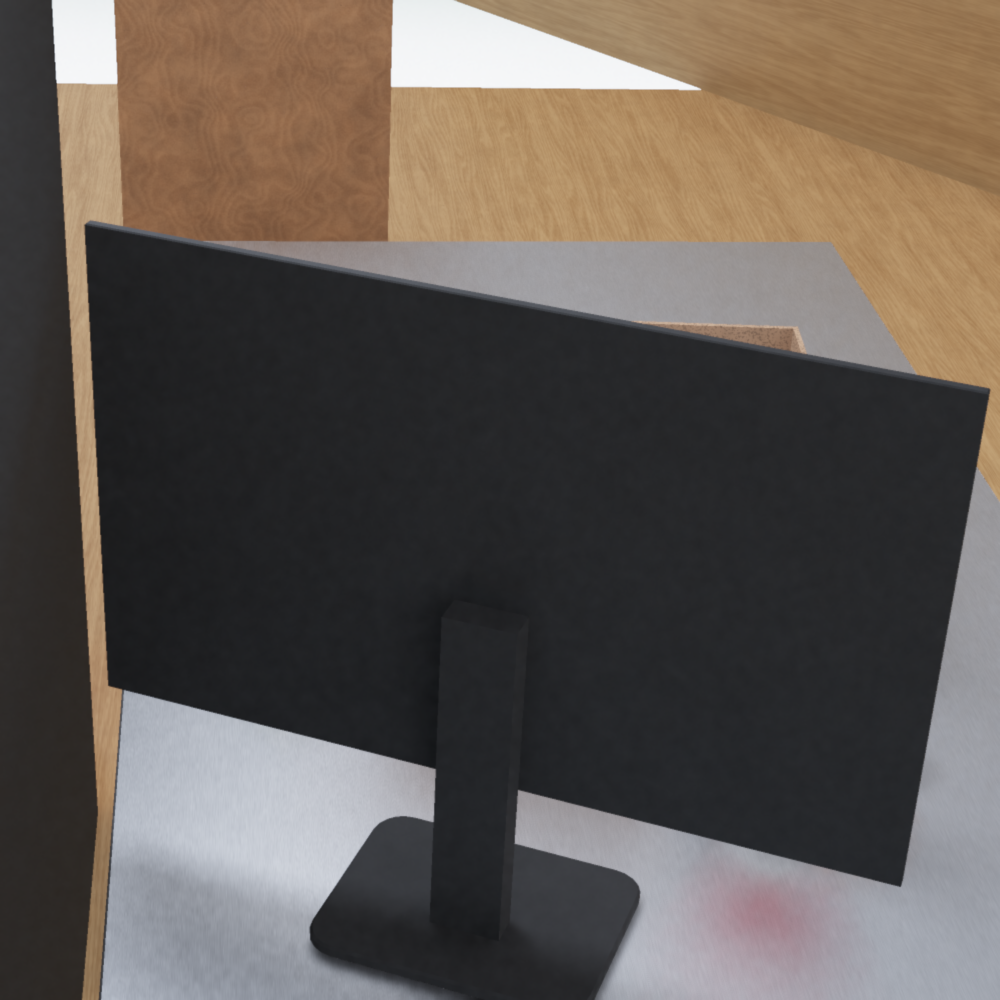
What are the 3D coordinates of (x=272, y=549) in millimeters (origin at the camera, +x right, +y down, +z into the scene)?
(-162, 35, 1505)

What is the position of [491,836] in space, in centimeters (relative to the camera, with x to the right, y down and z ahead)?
(-0.6, 24.3, 152.1)

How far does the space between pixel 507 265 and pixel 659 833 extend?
3.835ft

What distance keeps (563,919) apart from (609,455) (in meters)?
0.406

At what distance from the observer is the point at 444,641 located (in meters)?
1.457

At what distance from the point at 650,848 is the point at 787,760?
0.912ft

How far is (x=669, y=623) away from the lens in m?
1.419

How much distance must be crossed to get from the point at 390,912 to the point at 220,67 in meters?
1.825

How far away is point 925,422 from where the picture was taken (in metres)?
1.291

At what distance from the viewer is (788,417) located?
1320 mm

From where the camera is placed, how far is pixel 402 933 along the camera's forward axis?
156.7 cm

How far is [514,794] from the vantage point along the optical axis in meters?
1.518

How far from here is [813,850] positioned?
4.801 feet

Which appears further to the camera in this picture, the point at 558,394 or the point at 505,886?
the point at 505,886

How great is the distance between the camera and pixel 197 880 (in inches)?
63.93

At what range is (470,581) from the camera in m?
1.459

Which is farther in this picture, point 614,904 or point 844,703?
point 614,904

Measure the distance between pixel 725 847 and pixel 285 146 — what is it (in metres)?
1.771

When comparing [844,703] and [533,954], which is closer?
[844,703]

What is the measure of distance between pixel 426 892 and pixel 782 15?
4826mm

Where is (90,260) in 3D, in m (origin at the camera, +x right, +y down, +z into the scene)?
(-0.281, -0.164, 1.446)
